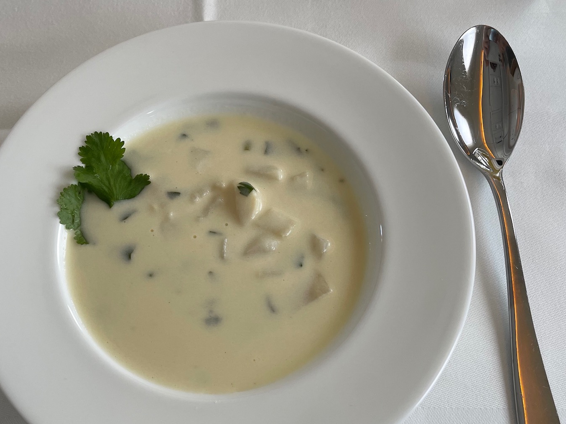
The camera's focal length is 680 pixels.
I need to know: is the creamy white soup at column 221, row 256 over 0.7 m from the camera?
Nope
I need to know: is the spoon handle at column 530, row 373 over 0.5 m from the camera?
Nope
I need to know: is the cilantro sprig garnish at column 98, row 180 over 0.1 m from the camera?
Yep
